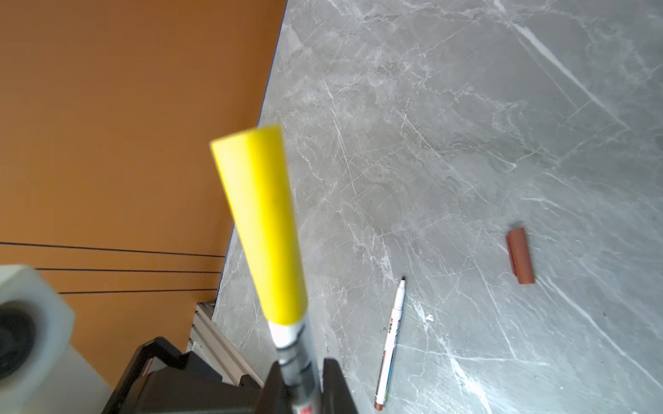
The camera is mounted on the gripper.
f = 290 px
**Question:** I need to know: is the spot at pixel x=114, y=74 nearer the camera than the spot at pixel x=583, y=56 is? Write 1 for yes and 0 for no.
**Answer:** 0

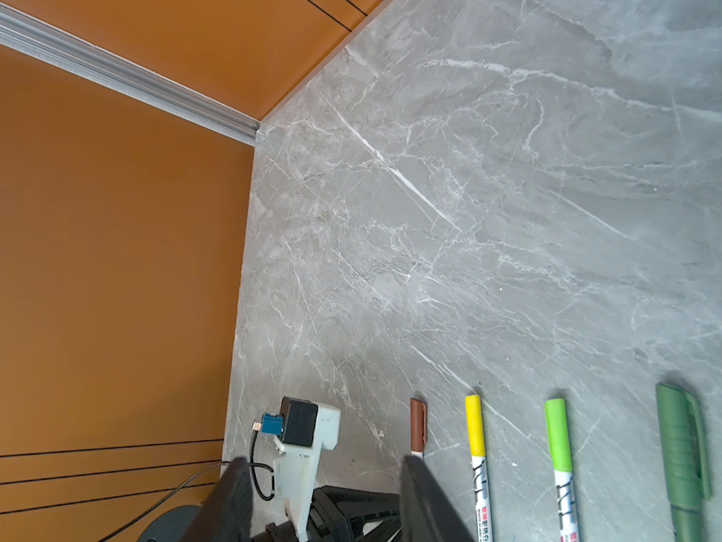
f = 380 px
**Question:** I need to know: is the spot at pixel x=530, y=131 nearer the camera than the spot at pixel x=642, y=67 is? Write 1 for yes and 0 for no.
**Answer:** 0

